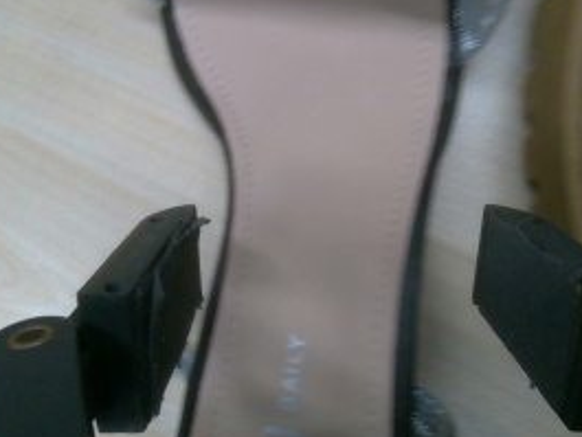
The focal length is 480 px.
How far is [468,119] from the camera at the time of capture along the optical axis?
0.137m

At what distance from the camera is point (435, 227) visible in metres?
0.142

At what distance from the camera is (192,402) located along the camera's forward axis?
0.144 metres

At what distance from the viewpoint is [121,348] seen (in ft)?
0.228

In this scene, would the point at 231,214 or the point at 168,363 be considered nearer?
the point at 168,363

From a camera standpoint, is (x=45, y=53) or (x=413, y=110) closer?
(x=413, y=110)

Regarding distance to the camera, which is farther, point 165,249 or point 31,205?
point 31,205

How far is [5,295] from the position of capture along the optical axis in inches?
6.64

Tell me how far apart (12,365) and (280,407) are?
93 millimetres

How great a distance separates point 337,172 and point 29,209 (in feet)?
0.350

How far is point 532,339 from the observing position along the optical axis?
0.257ft

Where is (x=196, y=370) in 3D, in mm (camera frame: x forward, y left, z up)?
(146, 28, -46)

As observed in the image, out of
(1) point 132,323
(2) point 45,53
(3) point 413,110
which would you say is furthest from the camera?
(2) point 45,53

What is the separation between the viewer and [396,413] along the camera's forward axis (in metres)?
0.137

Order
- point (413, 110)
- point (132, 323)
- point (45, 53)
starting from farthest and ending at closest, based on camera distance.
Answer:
point (45, 53) > point (413, 110) > point (132, 323)

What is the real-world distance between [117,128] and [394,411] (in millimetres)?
122

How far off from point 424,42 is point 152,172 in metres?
0.093

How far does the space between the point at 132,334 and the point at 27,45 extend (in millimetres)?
135

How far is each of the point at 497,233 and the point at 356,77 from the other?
6.9 centimetres

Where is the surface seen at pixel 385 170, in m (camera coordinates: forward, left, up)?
(0.138, -0.027, 0.014)

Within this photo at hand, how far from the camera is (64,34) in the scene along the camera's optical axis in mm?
157

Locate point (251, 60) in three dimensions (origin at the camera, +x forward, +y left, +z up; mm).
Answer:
(143, 12, 48)

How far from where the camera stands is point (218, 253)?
152 millimetres
